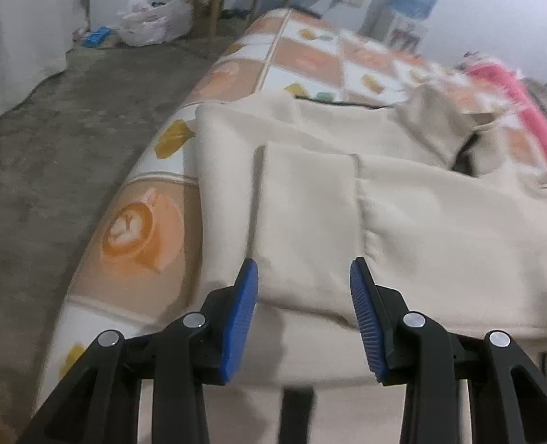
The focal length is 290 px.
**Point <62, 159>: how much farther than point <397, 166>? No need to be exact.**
Depth-wise, point <62, 159> exceeds point <397, 166> by 525 mm.

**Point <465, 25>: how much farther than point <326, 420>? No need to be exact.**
Depth-wise, point <465, 25> exceeds point <326, 420> by 1260 mm.

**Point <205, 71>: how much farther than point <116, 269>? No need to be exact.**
Depth-wise, point <205, 71> exceeds point <116, 269> by 978 mm.

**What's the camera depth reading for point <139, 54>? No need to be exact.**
The camera is separated from point <139, 54> by 1113 mm.

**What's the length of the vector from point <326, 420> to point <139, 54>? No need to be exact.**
In the real scene, point <326, 420> and point <139, 54> are separated by 1480 mm, point to point.

